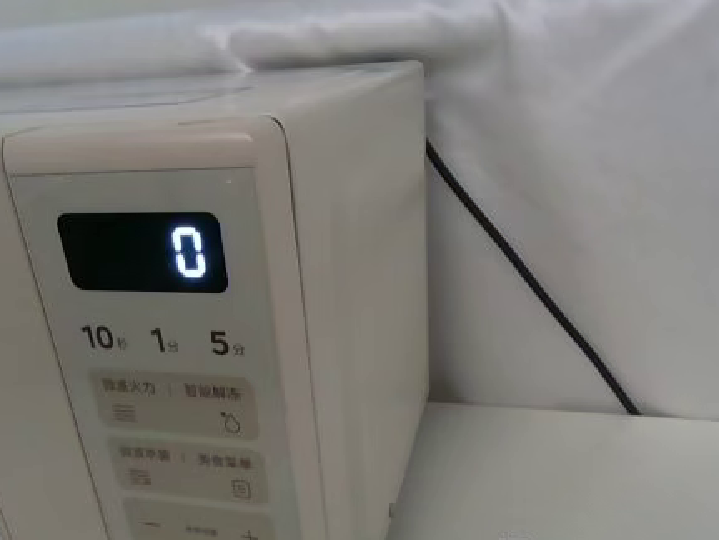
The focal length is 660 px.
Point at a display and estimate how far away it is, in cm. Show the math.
Position in the image: (155, 252)
Opposite edges: (143, 214), (143, 290)
Apparent size = 290 - 214 = 76 px
Actual size ≈ 2.3 cm
Distance from the camera = focal length × actual size / apparent size = 660 × 2.3 / 76 = 20.0 cm
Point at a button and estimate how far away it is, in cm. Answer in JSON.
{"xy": [162, 525], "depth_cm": 23.6}
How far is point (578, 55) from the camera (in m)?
0.38
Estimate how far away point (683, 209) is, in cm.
40.7
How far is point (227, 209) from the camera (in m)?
0.18
